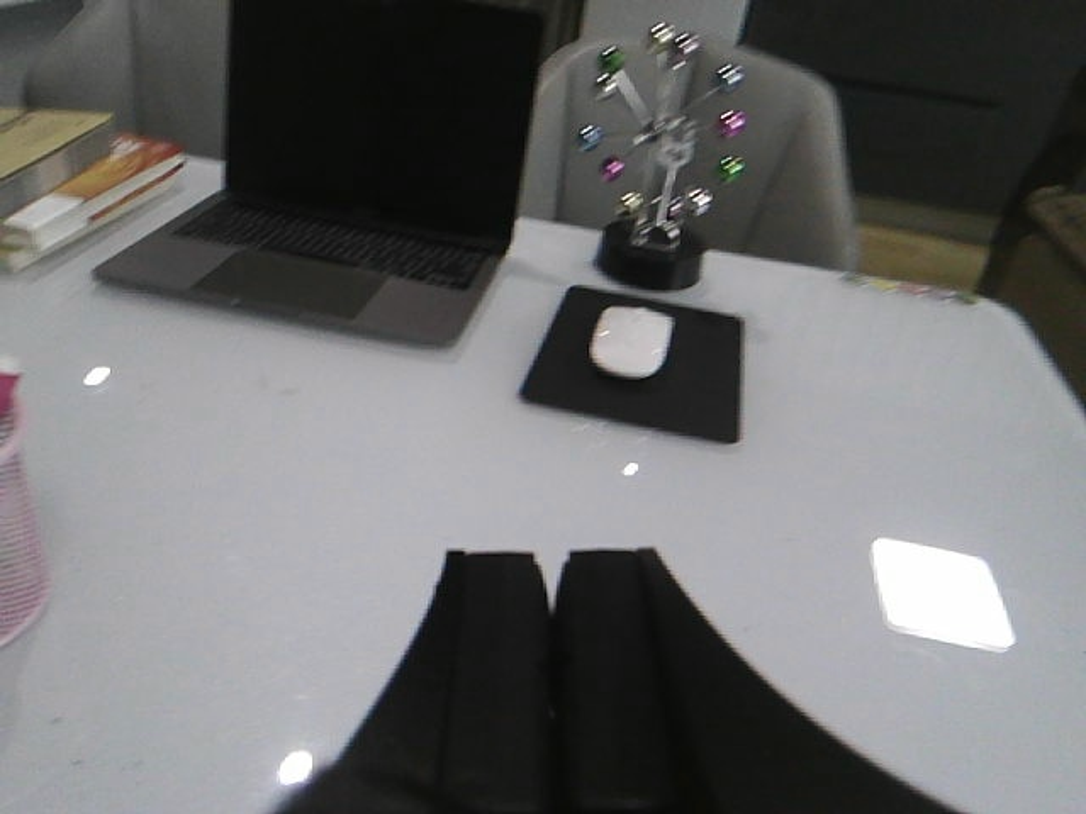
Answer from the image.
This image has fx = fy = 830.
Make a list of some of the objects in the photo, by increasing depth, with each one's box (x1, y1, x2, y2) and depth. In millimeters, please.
1. black mouse pad: [521, 287, 743, 443], 649 mm
2. white computer mouse: [589, 305, 674, 380], 653 mm
3. book: [0, 107, 114, 219], 707 mm
4. book: [0, 132, 185, 251], 795 mm
5. decorative tree with colorful balls: [575, 22, 747, 290], 807 mm
6. laptop: [95, 0, 543, 346], 808 mm
7. gray chair: [519, 37, 859, 270], 961 mm
8. gray chair: [25, 0, 229, 158], 1163 mm

